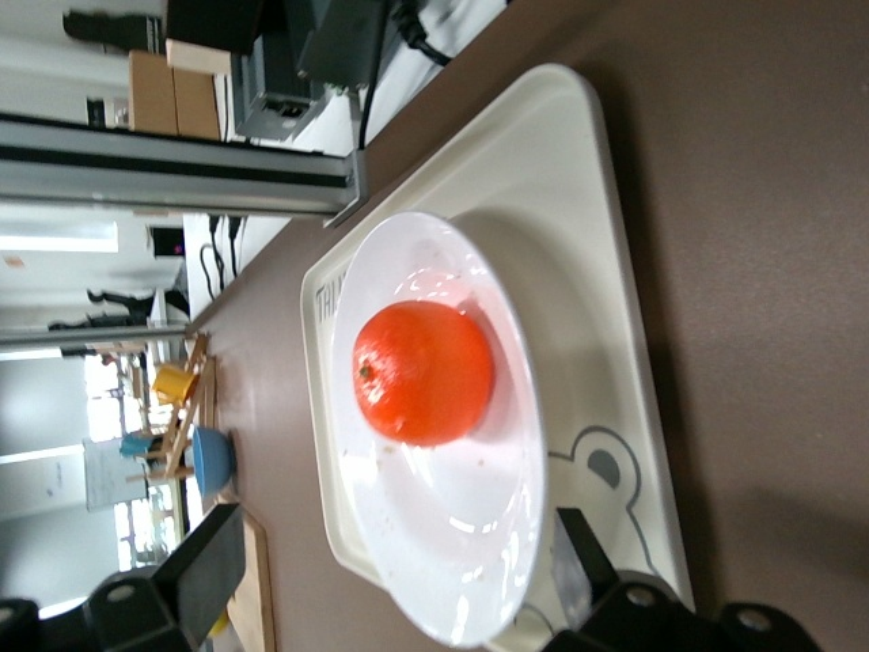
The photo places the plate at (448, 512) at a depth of 0.308 meters.
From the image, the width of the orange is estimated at 0.070 meters.
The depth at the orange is 0.246 meters.
